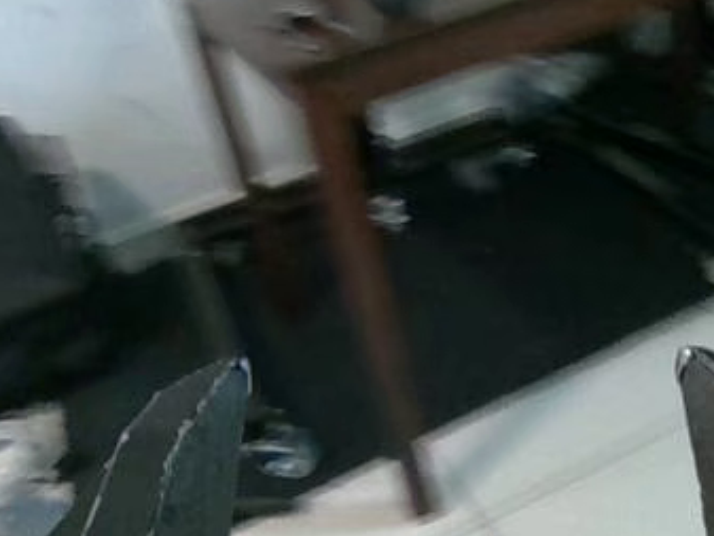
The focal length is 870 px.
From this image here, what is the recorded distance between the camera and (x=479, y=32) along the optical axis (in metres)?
0.852

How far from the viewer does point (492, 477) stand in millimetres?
1150

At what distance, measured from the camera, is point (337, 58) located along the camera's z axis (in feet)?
2.678

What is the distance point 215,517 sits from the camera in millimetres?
97

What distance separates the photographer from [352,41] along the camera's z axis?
0.841 m

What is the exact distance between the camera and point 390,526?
111.8 centimetres

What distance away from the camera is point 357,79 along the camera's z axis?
0.829m

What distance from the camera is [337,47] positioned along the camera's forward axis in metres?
0.838
